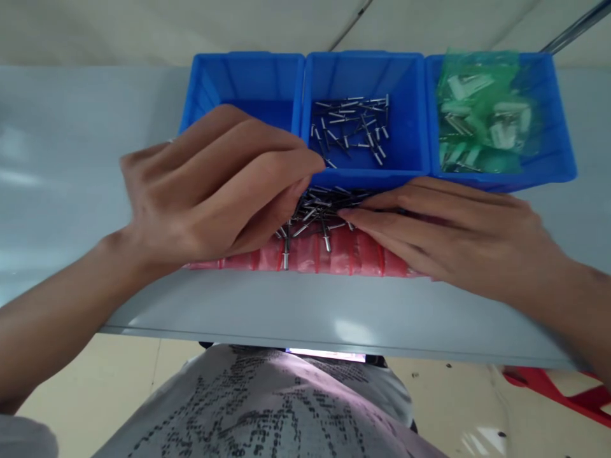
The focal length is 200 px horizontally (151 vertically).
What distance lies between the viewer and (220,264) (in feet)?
0.552

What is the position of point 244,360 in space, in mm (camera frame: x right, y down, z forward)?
(-88, 249, 282)

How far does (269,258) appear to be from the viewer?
6.62 inches

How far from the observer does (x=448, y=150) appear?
17.9 cm

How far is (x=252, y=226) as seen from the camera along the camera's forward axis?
0.112m

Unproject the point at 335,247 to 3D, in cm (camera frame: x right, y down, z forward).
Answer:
(2.5, 2.1, 17.8)

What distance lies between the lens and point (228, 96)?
0.209 meters

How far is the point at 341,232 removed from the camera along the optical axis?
185 millimetres

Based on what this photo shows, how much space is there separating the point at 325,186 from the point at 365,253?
88 mm

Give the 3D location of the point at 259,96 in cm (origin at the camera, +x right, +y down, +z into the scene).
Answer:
(-5.0, -18.8, 20.9)

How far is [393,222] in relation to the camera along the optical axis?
0.126 meters

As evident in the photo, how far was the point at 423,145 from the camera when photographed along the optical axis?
0.532ft

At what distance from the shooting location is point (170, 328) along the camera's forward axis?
0.188 m
